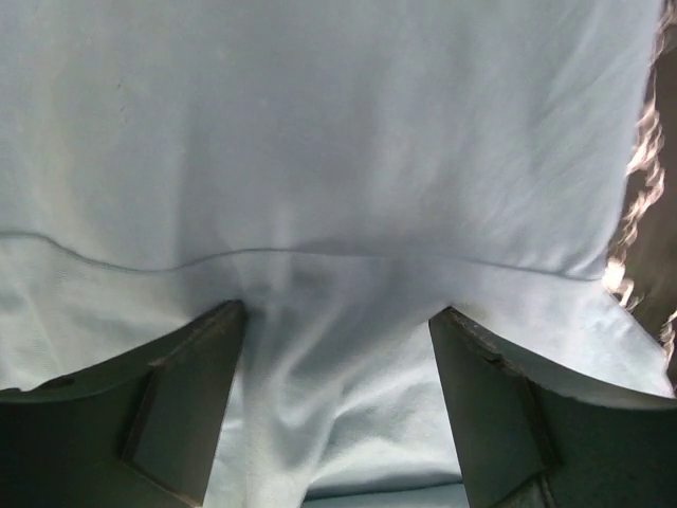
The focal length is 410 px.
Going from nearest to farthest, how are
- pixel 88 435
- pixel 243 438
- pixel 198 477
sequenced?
pixel 88 435
pixel 198 477
pixel 243 438

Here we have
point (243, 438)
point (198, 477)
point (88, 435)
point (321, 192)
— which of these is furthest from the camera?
point (243, 438)

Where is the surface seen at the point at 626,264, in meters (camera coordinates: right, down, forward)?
(0.113, 0.002, 0.161)

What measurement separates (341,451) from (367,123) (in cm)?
12.9

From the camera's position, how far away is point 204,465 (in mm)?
113

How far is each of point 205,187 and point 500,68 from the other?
97mm

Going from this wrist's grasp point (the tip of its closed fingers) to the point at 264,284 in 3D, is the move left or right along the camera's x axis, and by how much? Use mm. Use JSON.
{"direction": "left", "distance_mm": 24}

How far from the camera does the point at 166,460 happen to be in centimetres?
8.9

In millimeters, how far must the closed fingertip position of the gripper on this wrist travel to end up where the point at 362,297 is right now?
12

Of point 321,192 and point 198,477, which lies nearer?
point 198,477

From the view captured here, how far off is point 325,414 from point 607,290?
4.81 inches

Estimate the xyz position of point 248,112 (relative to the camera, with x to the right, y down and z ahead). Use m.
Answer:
(-0.027, -0.042, 0.120)

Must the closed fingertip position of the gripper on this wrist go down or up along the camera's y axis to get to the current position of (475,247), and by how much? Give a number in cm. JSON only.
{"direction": "up", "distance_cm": 2.3}

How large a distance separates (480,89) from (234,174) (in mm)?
80

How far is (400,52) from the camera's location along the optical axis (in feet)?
0.39

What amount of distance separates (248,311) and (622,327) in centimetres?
14.9

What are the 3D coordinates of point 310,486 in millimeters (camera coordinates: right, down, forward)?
(-13, 98, 177)

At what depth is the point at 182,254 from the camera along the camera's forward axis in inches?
5.31

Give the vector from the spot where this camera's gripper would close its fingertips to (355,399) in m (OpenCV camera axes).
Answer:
(0.008, 0.036, 0.012)

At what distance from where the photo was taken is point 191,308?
0.465 ft

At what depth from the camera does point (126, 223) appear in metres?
0.13

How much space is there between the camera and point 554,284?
150 millimetres

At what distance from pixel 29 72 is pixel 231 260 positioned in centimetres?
7.6

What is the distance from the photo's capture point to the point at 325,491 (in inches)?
7.13

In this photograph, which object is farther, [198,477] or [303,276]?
[303,276]

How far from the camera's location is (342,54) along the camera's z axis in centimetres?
11.9

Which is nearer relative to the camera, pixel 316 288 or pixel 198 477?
pixel 198 477
